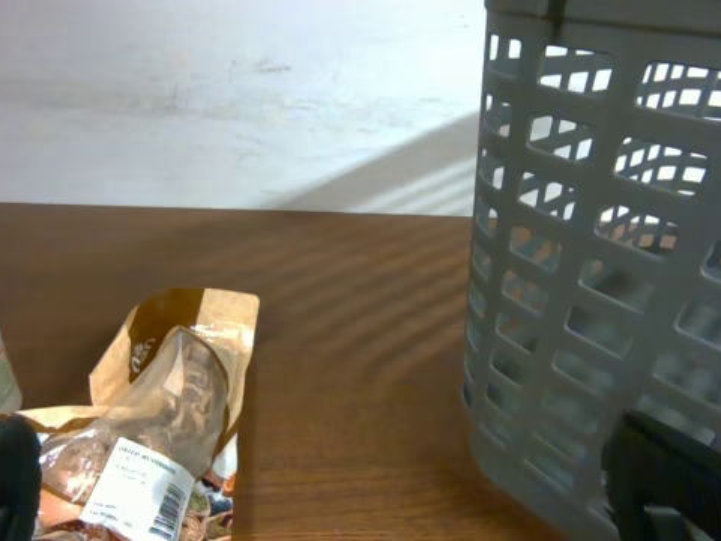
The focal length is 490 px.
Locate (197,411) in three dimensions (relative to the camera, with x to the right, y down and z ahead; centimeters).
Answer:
(-9.8, 8.5, 29.2)

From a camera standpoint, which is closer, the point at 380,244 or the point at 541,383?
the point at 541,383

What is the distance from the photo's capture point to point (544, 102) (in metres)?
0.173

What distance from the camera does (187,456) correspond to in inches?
10.57

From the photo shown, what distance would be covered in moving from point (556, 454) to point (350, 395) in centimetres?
15.4

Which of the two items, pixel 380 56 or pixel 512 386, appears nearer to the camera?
pixel 512 386

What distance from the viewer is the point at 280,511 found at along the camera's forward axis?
269mm

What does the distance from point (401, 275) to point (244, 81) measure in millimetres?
282

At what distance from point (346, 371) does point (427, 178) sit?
33.2 cm

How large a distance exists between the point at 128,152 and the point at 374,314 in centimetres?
36.7

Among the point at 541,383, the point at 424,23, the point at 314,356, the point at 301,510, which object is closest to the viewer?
the point at 541,383

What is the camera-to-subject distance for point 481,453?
0.909 ft

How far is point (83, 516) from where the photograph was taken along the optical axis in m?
0.217

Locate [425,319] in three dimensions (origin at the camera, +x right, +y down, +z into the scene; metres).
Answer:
(0.059, 0.044, 0.441)

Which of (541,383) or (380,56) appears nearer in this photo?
(541,383)

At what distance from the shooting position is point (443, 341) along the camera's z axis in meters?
0.414

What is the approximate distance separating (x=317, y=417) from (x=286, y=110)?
1.232 ft

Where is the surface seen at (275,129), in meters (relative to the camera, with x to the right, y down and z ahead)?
(-0.100, -0.166, 0.577)

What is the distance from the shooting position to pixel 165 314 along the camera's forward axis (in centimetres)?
33.1

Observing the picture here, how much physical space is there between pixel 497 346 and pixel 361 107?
0.411 m

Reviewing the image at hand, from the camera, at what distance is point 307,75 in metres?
0.550

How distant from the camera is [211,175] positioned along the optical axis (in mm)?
599

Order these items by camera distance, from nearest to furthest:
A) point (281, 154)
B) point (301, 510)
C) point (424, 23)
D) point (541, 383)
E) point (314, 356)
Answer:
1. point (541, 383)
2. point (301, 510)
3. point (314, 356)
4. point (424, 23)
5. point (281, 154)
